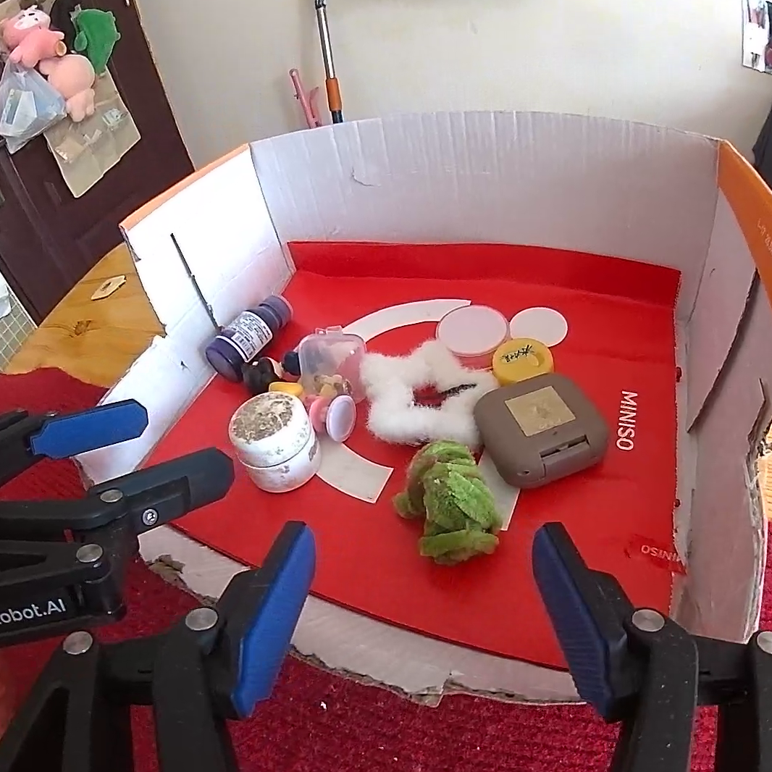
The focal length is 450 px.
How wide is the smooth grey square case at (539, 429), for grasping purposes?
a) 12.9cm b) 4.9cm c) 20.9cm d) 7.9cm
b
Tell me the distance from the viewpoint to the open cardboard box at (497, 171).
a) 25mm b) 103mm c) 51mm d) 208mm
d
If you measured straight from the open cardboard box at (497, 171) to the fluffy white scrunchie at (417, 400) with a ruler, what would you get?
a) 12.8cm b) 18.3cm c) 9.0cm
a
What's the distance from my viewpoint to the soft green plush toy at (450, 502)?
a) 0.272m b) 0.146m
b
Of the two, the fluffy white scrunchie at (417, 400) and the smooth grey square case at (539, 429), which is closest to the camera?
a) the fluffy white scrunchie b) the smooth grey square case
b
